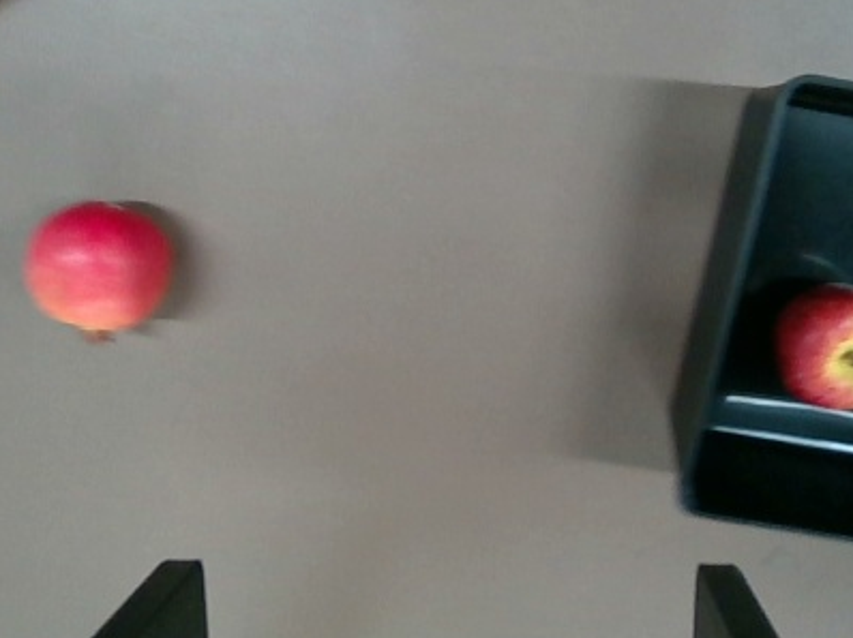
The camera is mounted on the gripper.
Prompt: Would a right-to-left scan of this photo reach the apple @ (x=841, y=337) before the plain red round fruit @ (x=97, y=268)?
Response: yes

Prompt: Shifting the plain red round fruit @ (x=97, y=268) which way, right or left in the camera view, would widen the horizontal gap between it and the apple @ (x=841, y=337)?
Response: left

